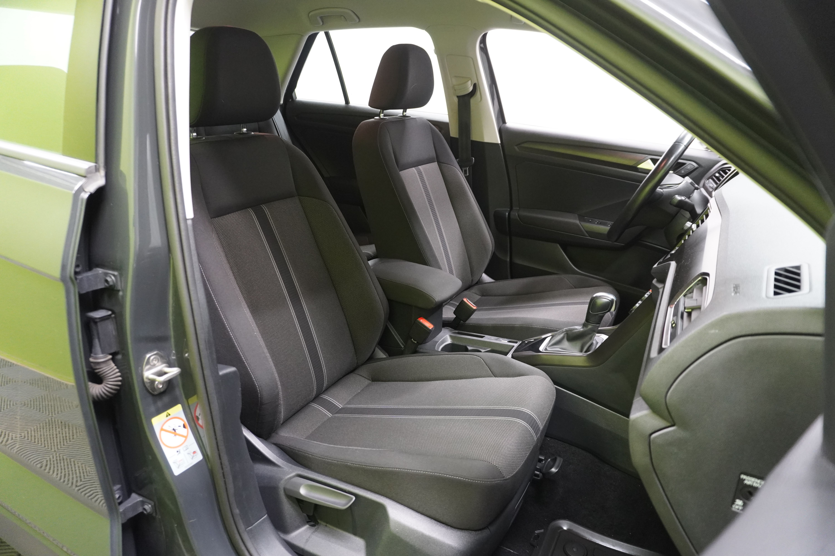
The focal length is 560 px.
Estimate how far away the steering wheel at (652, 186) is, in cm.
150.1
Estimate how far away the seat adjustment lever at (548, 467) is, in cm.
110.1
